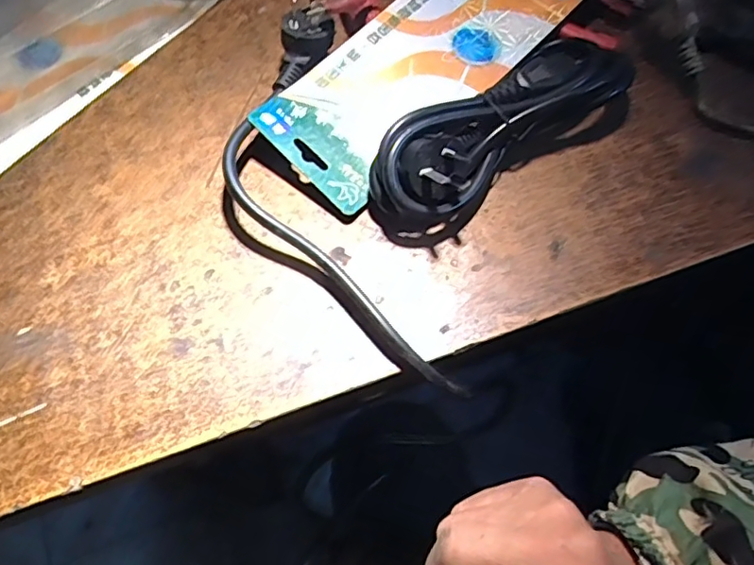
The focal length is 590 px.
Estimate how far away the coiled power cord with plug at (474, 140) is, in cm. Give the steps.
Edges: (391, 238), (615, 51)
Real size ≈ 17.0 cm
Size in the image = sqrt((615 - 391)^2 + (238 - 51)^2) = 292 px
Depth = focal length * real size / size in the image = 590 * 17.0 / 292 = 34.3 cm
